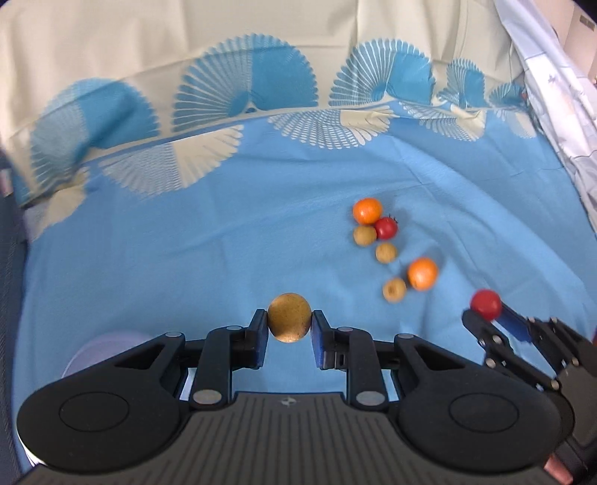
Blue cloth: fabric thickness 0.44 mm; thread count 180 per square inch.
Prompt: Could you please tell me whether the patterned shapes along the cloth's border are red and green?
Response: No, they're blue and white.

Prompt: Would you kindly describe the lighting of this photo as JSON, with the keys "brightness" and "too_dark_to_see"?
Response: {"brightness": "bright", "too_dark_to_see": false}

Prompt: Tell me the distance from the camera to pixel <293, 155>.
Response: 0.417 m

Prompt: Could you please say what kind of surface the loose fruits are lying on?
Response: They are lying on a blue cloth with a patterned, cream-coloured border.

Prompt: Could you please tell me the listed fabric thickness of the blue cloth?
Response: 0.44 mm

Prompt: Which of the two, pixel <262, 50> or the brown fruit at pixel <289, 317>, is further from the camera?
Response: pixel <262, 50>

